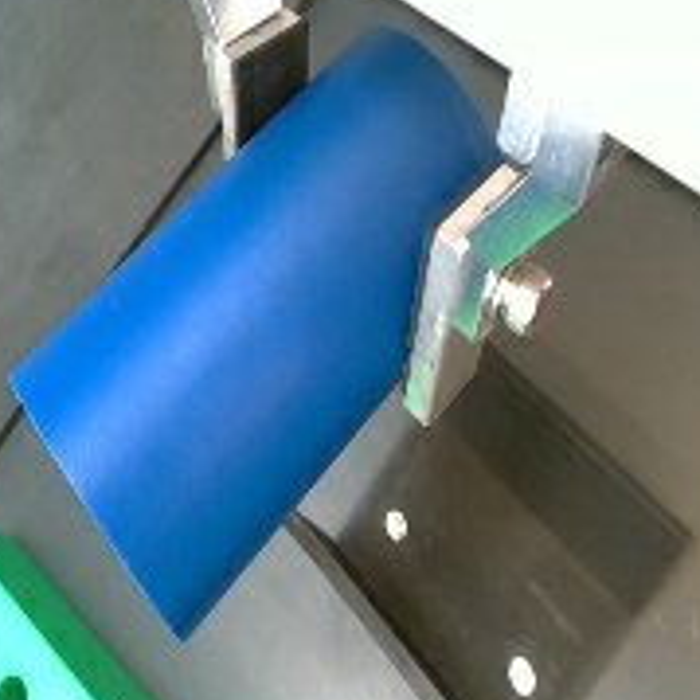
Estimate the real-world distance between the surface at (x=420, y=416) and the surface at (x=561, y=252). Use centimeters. 22
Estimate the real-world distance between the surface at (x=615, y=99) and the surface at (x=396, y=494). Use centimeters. 24
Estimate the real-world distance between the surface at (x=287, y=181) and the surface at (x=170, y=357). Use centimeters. 4
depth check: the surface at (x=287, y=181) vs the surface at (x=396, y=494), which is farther surface at (x=396, y=494)
